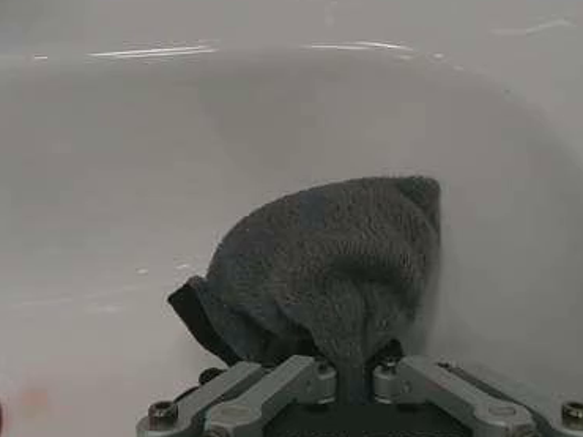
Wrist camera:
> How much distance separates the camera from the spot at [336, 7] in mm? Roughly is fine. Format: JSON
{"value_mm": 234}
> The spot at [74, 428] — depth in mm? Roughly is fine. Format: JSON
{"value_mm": 276}
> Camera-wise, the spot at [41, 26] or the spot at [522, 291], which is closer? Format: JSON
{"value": "spot at [522, 291]"}
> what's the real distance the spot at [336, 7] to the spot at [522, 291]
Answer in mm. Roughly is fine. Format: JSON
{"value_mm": 129}
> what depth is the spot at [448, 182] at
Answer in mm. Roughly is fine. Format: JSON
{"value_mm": 201}
